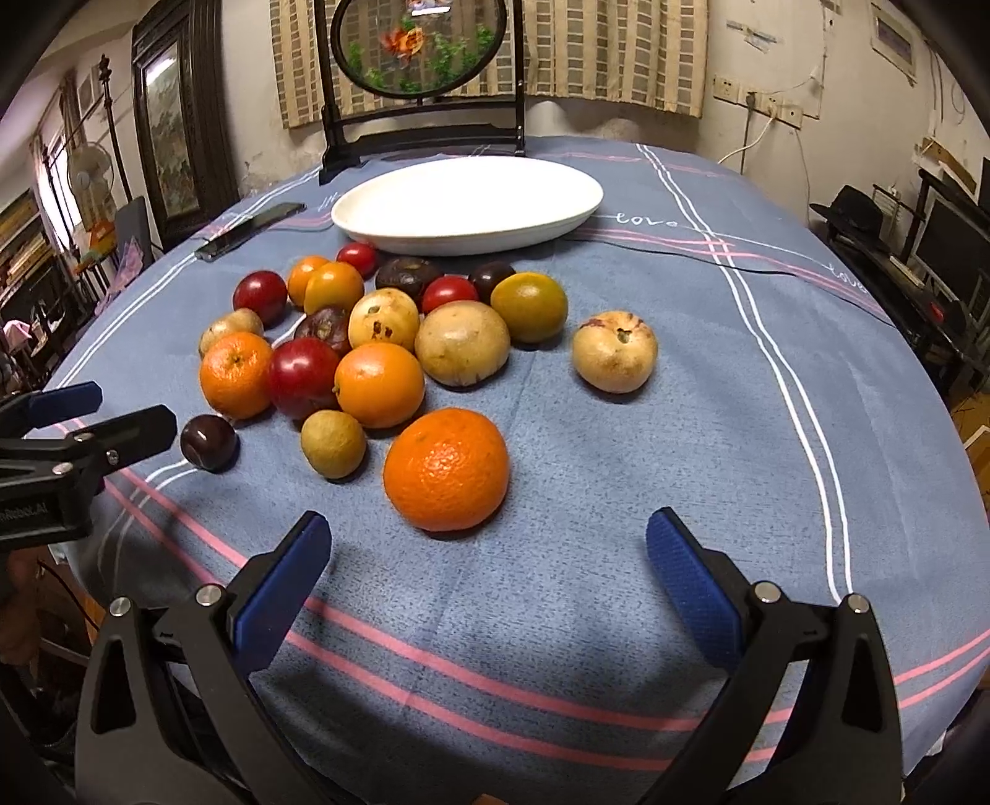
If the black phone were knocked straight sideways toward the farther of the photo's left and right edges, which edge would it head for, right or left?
right
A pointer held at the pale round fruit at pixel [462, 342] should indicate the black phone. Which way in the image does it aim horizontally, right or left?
left
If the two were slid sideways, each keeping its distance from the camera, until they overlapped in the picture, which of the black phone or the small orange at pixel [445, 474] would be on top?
the small orange
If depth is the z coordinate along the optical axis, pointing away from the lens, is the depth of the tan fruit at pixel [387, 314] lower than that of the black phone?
yes
